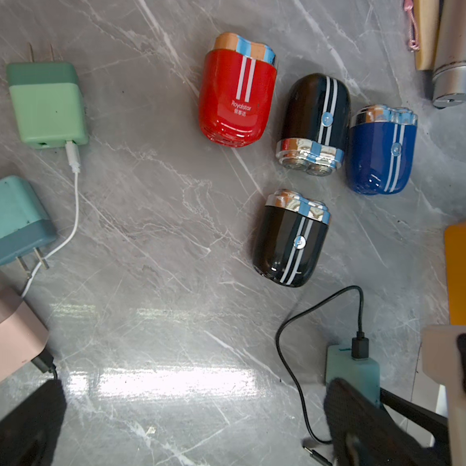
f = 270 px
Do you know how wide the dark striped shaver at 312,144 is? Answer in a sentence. I'd estimate 52 millimetres.
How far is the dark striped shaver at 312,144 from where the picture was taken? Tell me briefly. Approximately 212 millimetres.
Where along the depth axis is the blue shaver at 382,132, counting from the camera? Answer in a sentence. It's about 228 millimetres away.
